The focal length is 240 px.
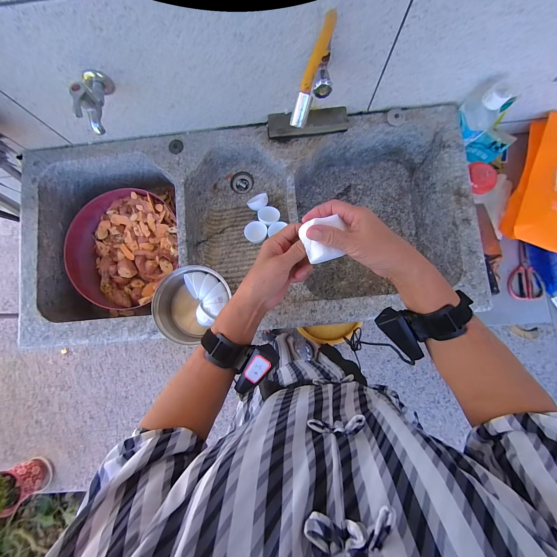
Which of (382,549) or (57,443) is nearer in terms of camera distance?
(382,549)

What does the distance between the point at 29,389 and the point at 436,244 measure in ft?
6.912

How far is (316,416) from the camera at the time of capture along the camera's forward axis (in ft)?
0.933

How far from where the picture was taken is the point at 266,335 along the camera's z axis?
1309 mm

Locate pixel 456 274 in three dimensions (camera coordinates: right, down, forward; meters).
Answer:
(0.446, -0.010, 0.610)

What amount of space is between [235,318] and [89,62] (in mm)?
573

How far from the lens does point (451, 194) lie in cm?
61.1

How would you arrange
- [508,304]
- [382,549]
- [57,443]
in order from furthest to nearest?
[57,443], [508,304], [382,549]

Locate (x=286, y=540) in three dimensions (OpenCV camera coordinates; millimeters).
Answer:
(5, 159, 148)

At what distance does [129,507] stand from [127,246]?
696 mm

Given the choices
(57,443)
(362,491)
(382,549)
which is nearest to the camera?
(382,549)

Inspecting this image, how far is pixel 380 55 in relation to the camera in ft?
1.631

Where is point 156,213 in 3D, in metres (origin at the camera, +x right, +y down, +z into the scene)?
(-0.360, -0.192, 0.716)

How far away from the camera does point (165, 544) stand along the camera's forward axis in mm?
164

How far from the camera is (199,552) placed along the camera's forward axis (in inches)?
5.81

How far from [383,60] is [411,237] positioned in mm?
472

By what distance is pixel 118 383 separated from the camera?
4.428 ft

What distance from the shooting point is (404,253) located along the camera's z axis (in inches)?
10.84

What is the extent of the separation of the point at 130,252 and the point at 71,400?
1.208m

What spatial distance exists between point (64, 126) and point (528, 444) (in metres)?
1.016

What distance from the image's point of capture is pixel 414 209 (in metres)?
0.777

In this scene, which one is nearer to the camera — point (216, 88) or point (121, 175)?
point (216, 88)
